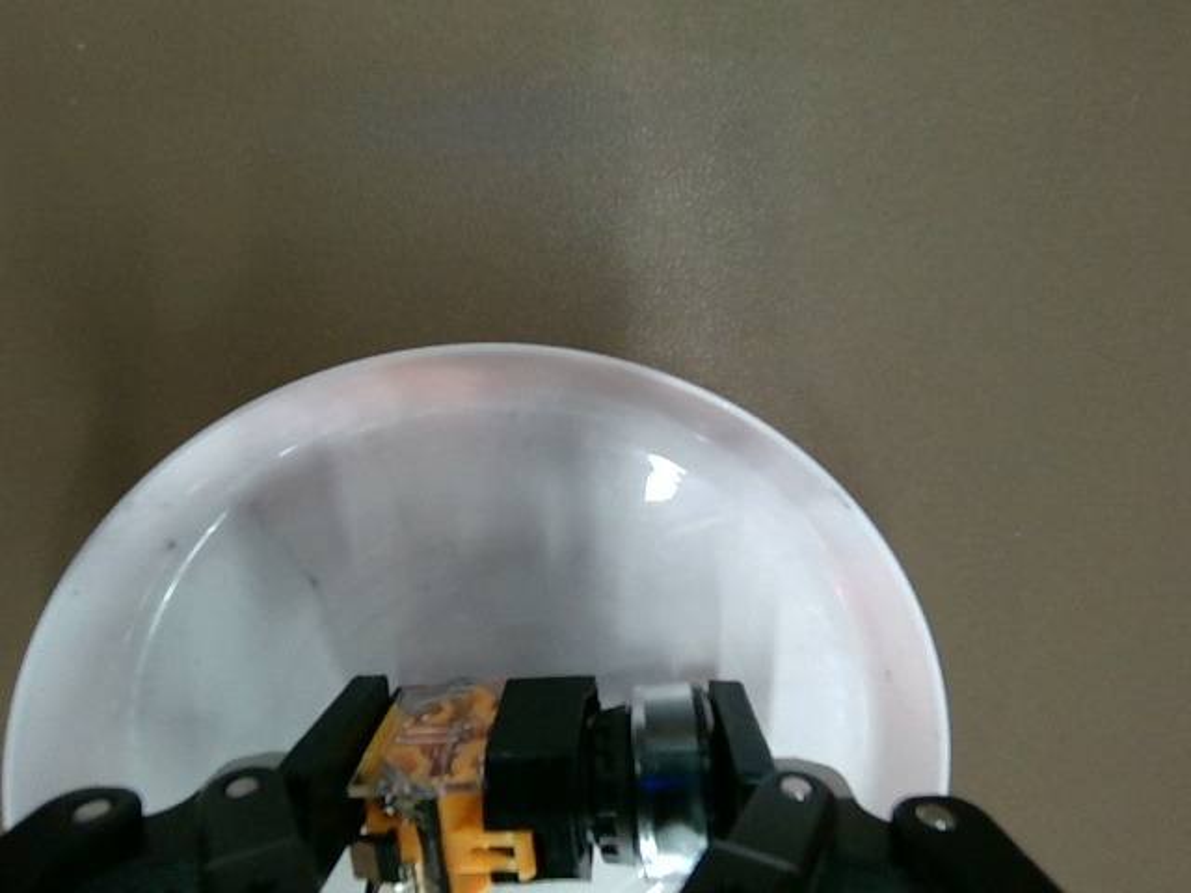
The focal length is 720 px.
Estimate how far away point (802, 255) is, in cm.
14.9
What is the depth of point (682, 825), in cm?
11.9
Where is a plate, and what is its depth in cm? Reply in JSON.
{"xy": [460, 510], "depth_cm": 14.8}
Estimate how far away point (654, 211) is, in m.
0.145
